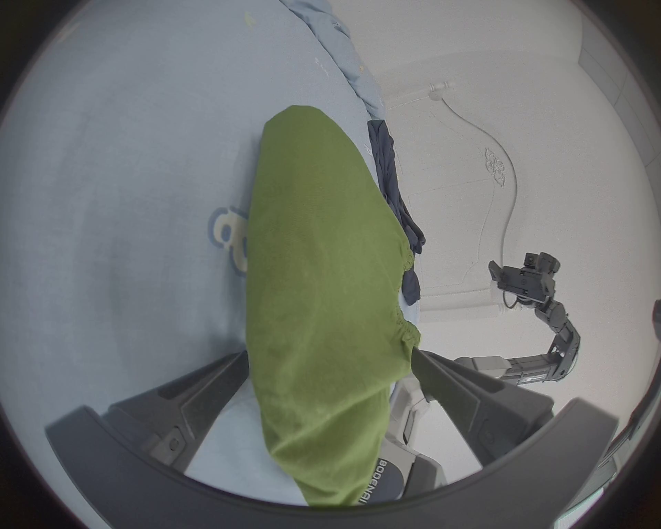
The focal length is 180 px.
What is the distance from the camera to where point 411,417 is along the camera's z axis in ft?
1.008

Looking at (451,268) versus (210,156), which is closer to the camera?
(210,156)

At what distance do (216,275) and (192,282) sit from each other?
1.2cm

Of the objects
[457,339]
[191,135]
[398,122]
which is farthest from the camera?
[398,122]

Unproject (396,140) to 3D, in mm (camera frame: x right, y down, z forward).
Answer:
(404, -760, 917)

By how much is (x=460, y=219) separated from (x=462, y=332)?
1.805ft

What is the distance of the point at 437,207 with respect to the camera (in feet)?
2.645

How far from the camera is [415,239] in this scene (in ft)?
1.507

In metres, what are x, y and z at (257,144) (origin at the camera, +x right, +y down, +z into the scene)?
(-0.053, -0.088, 0.109)

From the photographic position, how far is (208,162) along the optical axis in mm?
78

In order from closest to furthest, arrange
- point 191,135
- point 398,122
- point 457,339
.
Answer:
1. point 191,135
2. point 457,339
3. point 398,122

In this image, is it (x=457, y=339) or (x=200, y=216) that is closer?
(x=200, y=216)

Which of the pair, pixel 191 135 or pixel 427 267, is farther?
pixel 427 267

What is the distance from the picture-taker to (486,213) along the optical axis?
2.214 feet

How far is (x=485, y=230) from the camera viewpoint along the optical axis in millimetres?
678

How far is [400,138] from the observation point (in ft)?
2.968

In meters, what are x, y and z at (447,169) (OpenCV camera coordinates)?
(0.616, -0.507, 0.771)

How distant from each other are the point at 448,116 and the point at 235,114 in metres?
1.264

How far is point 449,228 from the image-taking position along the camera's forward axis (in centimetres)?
77.4

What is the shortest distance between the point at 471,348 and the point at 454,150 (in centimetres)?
103.0

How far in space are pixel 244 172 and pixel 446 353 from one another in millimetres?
1042

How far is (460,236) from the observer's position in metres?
0.745

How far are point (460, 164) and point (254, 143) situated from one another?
41.81 inches
